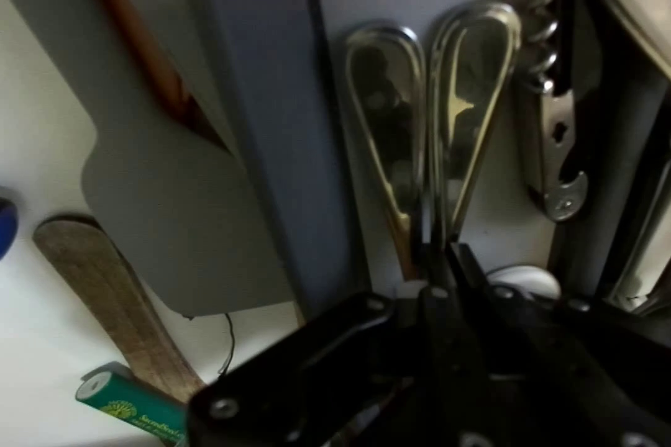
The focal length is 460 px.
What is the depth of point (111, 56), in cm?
12.0
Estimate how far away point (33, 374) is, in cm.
23.2
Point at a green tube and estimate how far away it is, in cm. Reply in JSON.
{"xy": [109, 393], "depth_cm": 22.2}
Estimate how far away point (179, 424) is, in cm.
7.9
